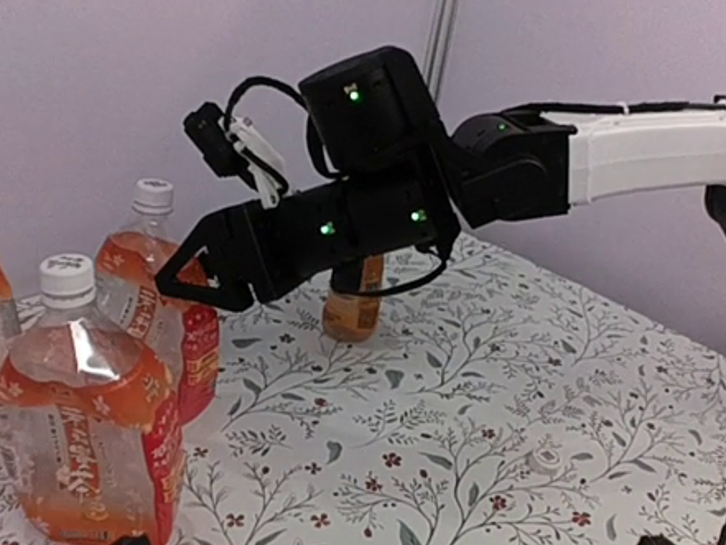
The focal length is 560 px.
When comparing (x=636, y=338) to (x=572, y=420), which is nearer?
(x=572, y=420)

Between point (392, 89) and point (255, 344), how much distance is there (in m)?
0.35

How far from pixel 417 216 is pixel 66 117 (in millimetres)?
459

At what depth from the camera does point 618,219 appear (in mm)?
864

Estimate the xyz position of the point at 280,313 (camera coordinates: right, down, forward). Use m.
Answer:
(-0.096, 0.048, 0.647)

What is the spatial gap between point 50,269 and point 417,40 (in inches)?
34.08

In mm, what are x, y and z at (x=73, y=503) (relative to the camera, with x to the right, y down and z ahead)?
(-184, 143, 301)

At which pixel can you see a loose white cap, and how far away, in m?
(540, 465), 0.457 m

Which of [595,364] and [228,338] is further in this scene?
[595,364]

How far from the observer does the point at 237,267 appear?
353mm

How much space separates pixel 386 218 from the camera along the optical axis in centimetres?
34.2

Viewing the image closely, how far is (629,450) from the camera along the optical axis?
1.632 ft

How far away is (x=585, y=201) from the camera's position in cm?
34.3

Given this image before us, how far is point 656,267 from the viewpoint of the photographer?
0.83m

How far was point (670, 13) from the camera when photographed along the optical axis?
0.72 meters

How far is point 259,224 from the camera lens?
353mm

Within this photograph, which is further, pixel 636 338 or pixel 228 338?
pixel 636 338

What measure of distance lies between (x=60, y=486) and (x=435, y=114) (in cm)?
32.8
